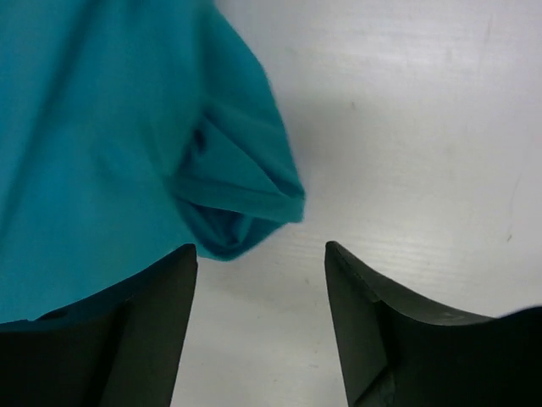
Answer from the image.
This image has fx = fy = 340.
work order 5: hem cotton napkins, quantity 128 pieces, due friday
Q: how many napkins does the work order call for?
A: 128 pieces
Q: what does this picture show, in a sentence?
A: it's a close-up from a gripper camera of some blue-green cloth on a light surface, with two black fingers at the bottom.
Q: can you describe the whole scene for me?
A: a piece of teal fabric lies on a pale, smooth surface, covering the left side of the view with a folded corner near the middle. two dark gripper fingers come in from the bottom of the picture. the right side of the surface is mostly bare, with a few faint marks.
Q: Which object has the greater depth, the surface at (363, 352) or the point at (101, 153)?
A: the point at (101, 153)
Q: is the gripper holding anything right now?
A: no, the fingers are open and there's nothing gripped between them.
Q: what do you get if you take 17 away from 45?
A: 45 minus 17 is 28.
